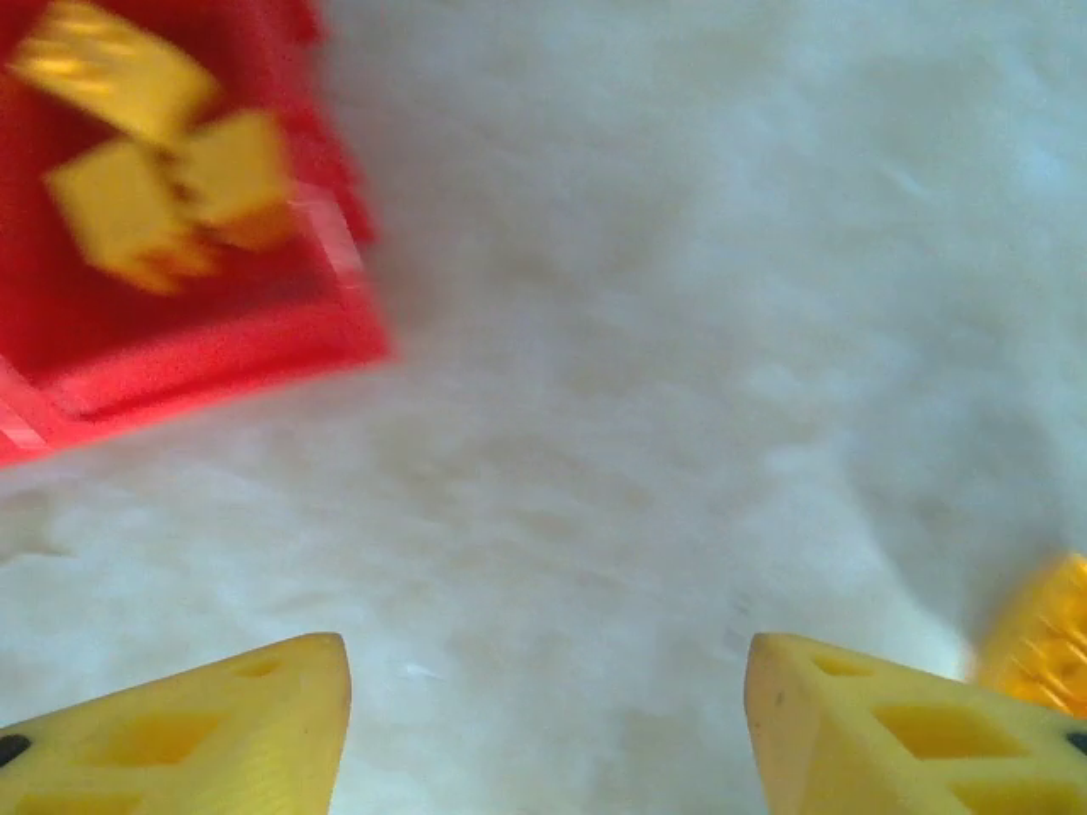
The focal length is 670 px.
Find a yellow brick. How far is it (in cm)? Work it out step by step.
Location: (231, 162)
Edge pixels: (221, 120), (247, 248)
Apparent span = sqrt((247 - 221)^2 + (248 - 120)^2) = 131 px
Physical span ≈ 4.4 cm
Distance from the camera = focal length * physical span / apparent span = 670 * 4.4 / 131 = 22.5 cm
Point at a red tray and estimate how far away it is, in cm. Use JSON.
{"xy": [104, 357], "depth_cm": 21.0}
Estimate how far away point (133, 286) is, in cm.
24.7
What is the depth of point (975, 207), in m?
0.251
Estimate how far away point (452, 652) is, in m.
0.237
